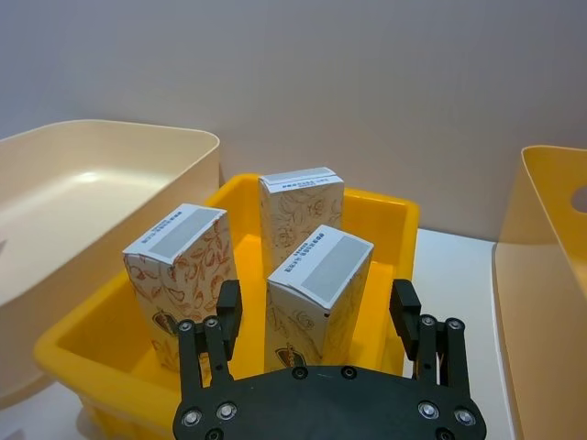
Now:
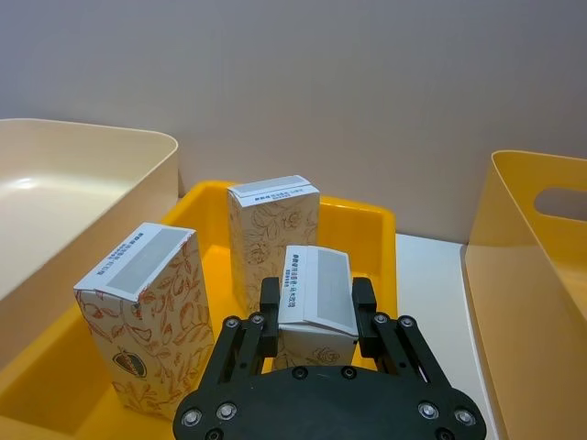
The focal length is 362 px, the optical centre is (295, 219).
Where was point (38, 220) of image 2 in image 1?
[97, 208]
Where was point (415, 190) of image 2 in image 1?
[446, 186]
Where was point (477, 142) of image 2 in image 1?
[509, 138]
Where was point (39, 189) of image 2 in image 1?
[100, 182]
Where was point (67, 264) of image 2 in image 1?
[119, 240]
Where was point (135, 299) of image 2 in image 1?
[170, 262]
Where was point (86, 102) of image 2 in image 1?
[141, 104]
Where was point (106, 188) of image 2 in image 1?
[156, 180]
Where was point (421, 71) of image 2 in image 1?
[451, 68]
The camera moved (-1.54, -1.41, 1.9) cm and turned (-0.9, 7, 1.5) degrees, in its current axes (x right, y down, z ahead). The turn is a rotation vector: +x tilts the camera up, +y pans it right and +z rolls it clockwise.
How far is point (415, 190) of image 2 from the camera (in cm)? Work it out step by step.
In image 1: (446, 186)
Lens distortion: small
Corrected for the turn = (446, 186) rotated by (0.9, -7, -1.5) degrees = (396, 179)
Disparity in x = 396 − 415 = -19 px
Pixels from centre = 396 − 295 = 101 px
Depth = (focal length × move right − pixels from centre × move ahead) ÷ disparity = (362 × (-1.54) − 101 × 1.9) ÷ (-19) = (-557.48 − 191.9) ÷ (-19) = -749.38 ÷ (-19) = 39.4 cm
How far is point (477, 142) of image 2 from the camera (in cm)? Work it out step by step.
In image 1: (509, 138)
Lens distortion: small
Corrected for the turn = (509, 138) rotated by (0.9, -7, -1.5) degrees = (452, 132)
Disparity in x = 452 − 477 = -25 px
Pixels from centre = 452 − 295 = 157 px
Depth = (focal length × move right − pixels from centre × move ahead) ÷ disparity = (362 × (-1.54) − 157 × 1.9) ÷ (-25) = (-557.48 − 298.3) ÷ (-25) = -855.78 ÷ (-25) = 34.2 cm
